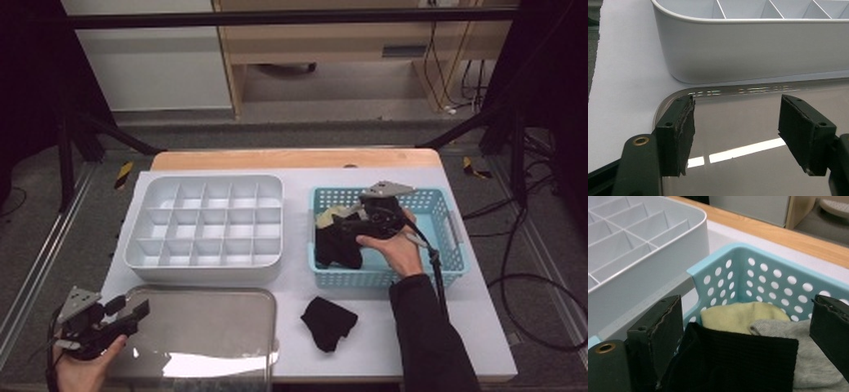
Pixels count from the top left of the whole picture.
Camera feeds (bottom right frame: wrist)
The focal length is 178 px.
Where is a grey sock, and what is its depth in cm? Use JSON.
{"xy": [808, 358], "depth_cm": 15.0}
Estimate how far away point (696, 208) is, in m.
0.252
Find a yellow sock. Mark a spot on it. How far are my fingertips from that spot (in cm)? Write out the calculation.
Where the fingertips would meet: pixel (745, 304), depth ≈ 11.2 cm
Yellow sock: pixel (739, 314), depth ≈ 18.5 cm
Ahead = object depth - fingertip depth = 18.5 - 11.2 = 7.3 cm
Right of the fingertips ≈ -0.1 cm
Down from the fingertips ≈ 1.5 cm
Distance = √(ahead² + right² + down²) = √(7.3² + (-0.1)² + 1.5²) = 7.5 cm
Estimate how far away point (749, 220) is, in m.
0.420
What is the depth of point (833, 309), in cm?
8.1
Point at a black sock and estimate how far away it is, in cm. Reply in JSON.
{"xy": [739, 358], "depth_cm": 14.5}
